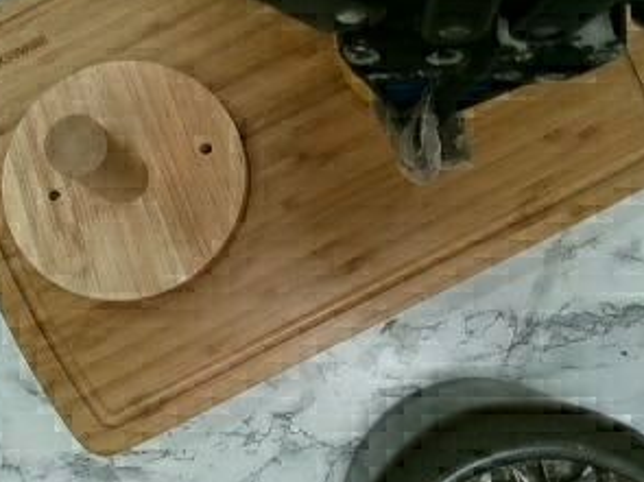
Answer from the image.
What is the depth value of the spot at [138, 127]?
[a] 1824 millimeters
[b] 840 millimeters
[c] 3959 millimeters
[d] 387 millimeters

d

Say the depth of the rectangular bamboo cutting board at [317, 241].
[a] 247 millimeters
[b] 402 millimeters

b

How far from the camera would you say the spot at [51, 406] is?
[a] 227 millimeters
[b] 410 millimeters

b

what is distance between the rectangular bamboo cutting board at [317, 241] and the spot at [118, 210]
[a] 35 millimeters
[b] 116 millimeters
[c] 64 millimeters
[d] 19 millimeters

b

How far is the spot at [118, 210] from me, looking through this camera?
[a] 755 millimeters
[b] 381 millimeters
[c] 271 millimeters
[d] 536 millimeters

b

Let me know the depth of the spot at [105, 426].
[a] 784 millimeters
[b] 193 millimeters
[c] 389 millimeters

c

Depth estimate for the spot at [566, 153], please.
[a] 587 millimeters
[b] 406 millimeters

b

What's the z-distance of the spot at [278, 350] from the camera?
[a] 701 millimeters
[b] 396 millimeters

b

